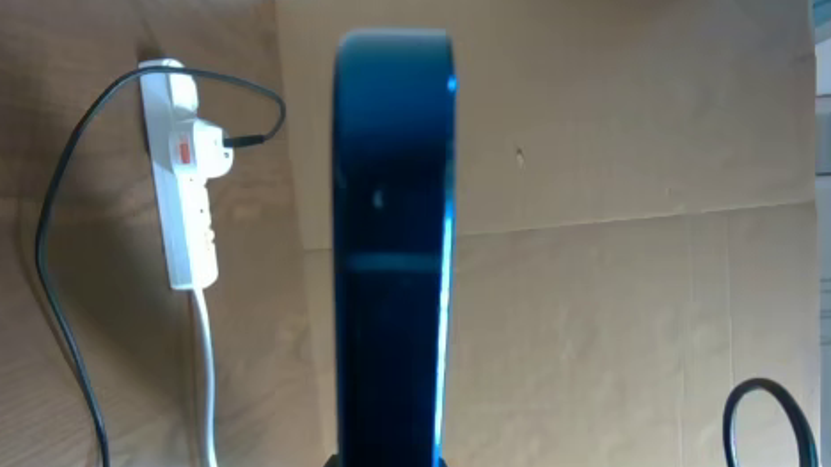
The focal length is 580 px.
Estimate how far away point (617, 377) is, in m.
0.905
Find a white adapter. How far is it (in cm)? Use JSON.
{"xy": [189, 155], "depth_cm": 49.3}
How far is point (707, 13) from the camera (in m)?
0.809
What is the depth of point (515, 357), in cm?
93.4
